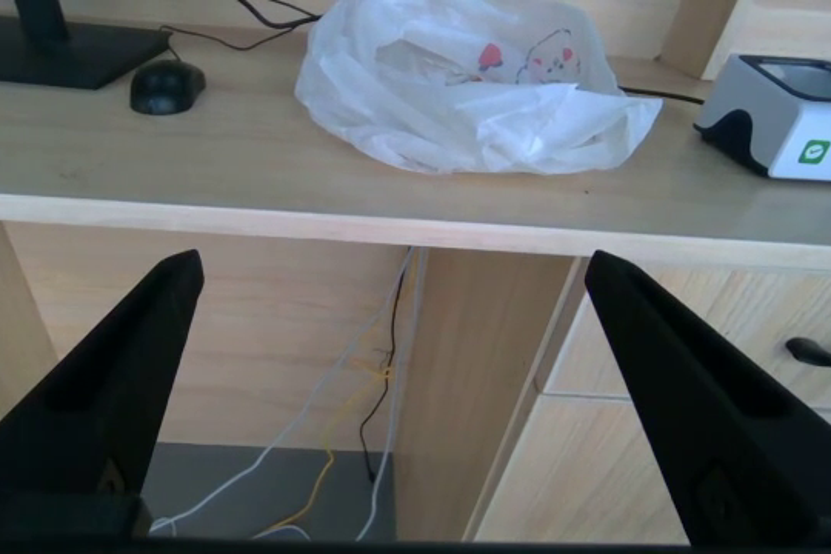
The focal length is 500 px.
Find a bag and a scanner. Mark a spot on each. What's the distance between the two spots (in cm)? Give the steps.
Bag: at (468, 85), depth ≈ 26.9 cm
Scanner: at (784, 117), depth ≈ 37.2 cm
Offset in the image plane ≈ 25.9 cm
Depth offset = 37.2 - 26.9 = 10.3 cm
Distance = sqrt(offset in the image plane^2 + depth offset^2) = sqrt(25.9^2 + 10.3^2) = 27.9 cm
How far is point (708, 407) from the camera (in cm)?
8.6
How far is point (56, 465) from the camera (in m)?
0.070
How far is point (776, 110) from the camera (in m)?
0.378
